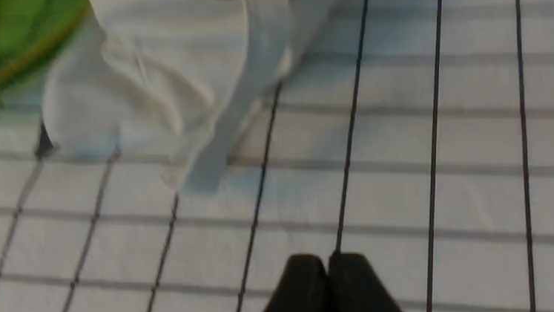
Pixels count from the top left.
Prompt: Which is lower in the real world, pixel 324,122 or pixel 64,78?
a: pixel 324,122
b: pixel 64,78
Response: a

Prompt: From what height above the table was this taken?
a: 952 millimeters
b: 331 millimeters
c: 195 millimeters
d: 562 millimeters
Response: b

